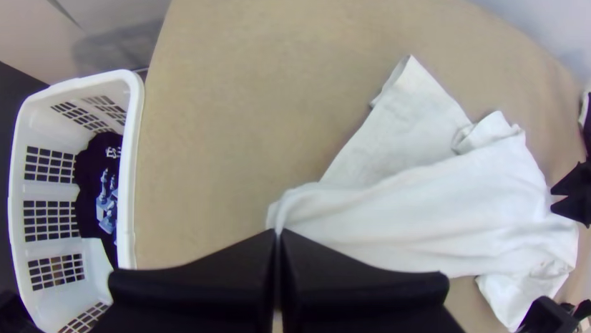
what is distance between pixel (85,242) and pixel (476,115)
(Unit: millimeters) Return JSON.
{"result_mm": 913}
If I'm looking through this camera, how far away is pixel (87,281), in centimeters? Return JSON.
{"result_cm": 45.3}
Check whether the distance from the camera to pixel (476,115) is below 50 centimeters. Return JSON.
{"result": true}
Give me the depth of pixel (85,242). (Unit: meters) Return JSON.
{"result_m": 0.475}
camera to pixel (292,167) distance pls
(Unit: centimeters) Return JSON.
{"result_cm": 27.7}
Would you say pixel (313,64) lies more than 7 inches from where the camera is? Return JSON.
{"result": true}
